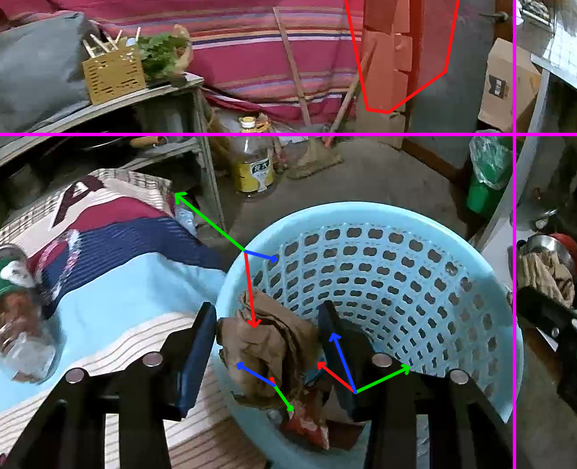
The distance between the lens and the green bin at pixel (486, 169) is 73 centimetres.
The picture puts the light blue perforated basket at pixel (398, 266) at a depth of 29 centimetres.
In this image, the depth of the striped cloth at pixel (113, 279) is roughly 19 centimetres.
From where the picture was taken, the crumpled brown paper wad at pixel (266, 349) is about 10 centimetres away.
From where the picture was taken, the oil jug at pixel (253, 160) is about 99 centimetres away.
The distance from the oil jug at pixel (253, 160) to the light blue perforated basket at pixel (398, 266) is 81 centimetres.
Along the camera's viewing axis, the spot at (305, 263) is 28 centimetres out.
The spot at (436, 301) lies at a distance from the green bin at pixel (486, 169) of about 75 centimetres.
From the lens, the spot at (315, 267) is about 29 centimetres away.
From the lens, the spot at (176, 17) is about 71 centimetres away.
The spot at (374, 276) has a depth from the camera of 31 centimetres.
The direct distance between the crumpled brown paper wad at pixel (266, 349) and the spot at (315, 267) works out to 20 centimetres.
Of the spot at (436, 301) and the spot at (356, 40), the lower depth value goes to the spot at (436, 301).
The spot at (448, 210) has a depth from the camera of 110 centimetres.
